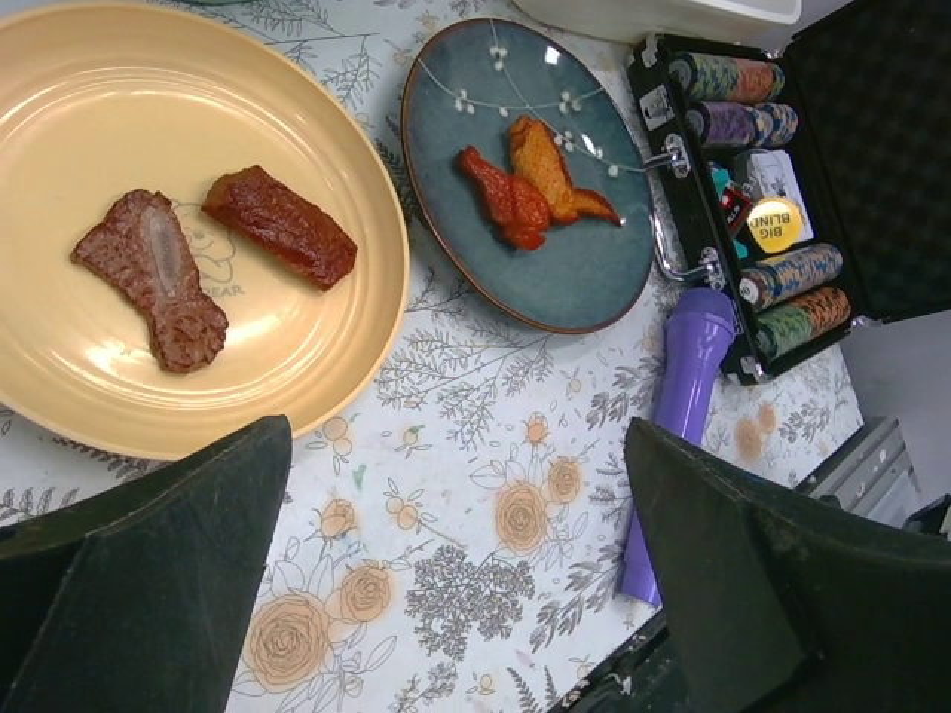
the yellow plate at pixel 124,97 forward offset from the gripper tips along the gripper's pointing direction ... 17.3 cm
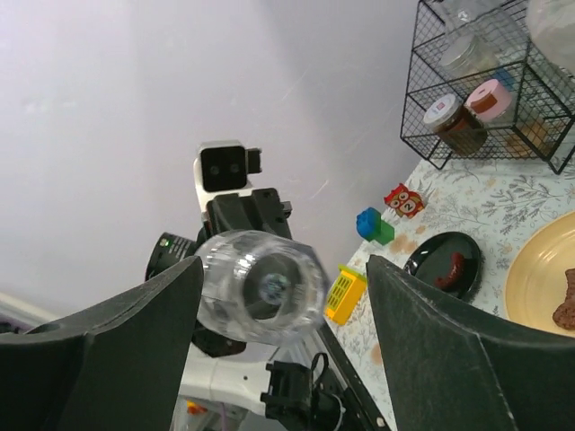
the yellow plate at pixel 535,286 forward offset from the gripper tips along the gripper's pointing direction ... 12.8 cm
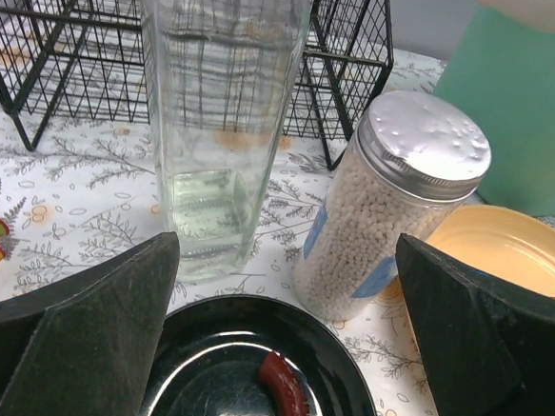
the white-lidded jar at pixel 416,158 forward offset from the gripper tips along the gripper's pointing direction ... 2.3 cm
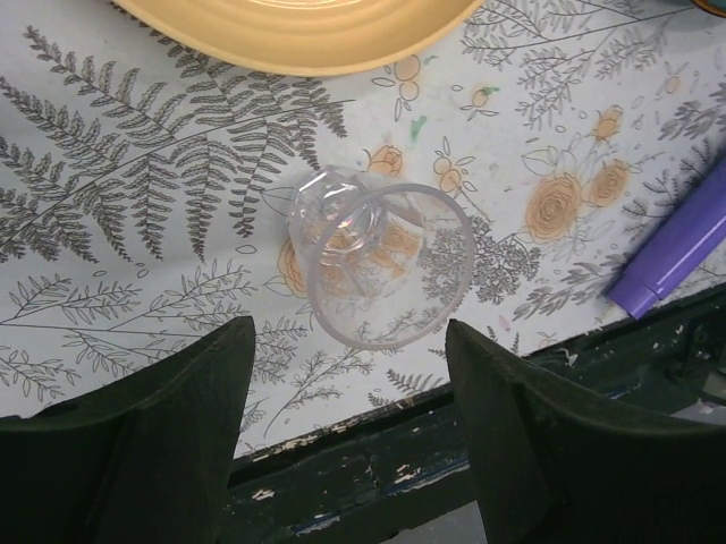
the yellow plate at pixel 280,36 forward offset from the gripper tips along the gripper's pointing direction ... 9.0 cm
